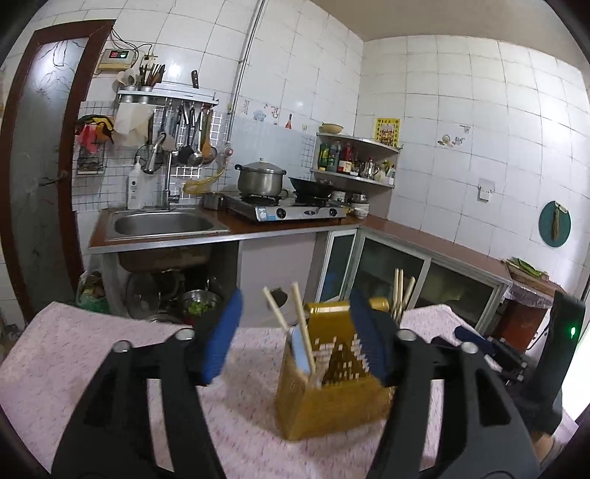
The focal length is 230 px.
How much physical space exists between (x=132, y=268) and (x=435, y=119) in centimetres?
232.7

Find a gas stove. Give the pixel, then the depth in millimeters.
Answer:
(288, 210), 1171 millimeters

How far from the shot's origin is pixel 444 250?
1241 mm

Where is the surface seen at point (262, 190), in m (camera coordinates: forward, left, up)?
(1.177, 0.169, 0.230)

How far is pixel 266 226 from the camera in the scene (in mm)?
1086

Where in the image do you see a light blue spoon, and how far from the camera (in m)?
[299, 354], 0.201 m

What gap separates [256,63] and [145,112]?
0.858m

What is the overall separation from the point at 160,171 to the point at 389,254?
150.5 centimetres

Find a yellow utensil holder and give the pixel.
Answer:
(332, 405)

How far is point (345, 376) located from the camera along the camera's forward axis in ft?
0.824

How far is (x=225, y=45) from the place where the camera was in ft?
3.473

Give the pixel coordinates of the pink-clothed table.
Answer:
(92, 354)

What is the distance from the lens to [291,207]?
1.210m

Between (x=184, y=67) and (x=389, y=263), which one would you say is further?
(x=389, y=263)

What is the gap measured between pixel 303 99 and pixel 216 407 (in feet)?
6.366

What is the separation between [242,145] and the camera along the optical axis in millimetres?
1421

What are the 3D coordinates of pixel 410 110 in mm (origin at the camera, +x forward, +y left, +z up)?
(1668, -1062, 1133)

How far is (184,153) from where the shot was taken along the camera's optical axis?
42.05 inches

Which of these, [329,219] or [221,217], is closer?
[221,217]

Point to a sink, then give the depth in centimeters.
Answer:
[162,223], 91.7 centimeters

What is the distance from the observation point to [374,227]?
5.059 feet

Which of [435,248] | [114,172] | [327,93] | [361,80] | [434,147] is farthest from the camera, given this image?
[361,80]
